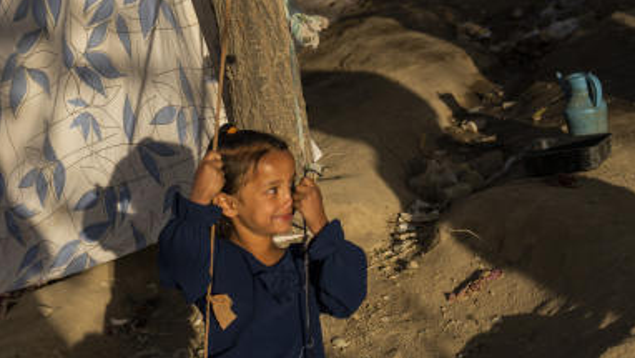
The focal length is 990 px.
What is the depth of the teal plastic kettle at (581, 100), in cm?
513.3
